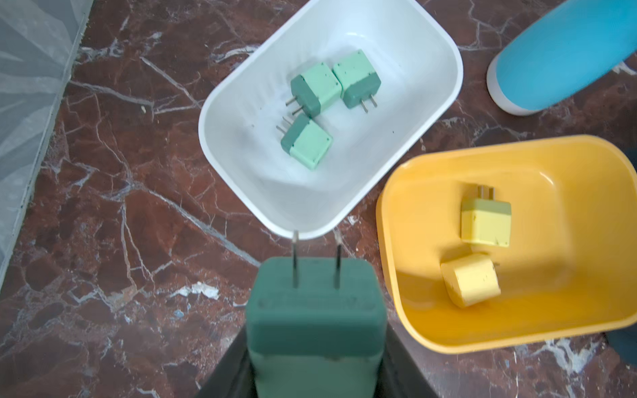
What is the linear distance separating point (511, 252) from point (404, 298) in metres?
0.137

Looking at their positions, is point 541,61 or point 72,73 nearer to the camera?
point 541,61

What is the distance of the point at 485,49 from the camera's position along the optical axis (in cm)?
29.1

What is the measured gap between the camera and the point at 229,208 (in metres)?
0.264

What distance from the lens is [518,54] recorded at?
0.244 metres

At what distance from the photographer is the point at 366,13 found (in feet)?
0.838

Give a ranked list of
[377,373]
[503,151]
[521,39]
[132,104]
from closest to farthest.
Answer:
[377,373]
[503,151]
[521,39]
[132,104]

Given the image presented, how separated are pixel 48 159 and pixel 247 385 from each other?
1.201 feet

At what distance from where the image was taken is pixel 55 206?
0.259 meters

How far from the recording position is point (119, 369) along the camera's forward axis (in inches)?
9.67

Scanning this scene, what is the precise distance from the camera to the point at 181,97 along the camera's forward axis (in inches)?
10.80

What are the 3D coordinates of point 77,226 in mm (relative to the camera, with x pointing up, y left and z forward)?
(-30, 276, 258)

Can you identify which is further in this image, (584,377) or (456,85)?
(584,377)

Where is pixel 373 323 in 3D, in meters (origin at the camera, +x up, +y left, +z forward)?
(-0.033, -0.015, 0.064)

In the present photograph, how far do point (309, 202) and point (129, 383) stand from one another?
269mm

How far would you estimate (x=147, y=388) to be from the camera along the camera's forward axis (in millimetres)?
245

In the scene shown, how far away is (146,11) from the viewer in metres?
0.283

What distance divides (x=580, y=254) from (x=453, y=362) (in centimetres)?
18.3

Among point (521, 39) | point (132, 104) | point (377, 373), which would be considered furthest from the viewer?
point (132, 104)

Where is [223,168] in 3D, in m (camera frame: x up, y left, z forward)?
(0.026, 0.086, 0.203)

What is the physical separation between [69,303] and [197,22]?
0.343 meters

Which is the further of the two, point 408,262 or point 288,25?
point 408,262

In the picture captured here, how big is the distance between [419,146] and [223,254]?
26.2 centimetres
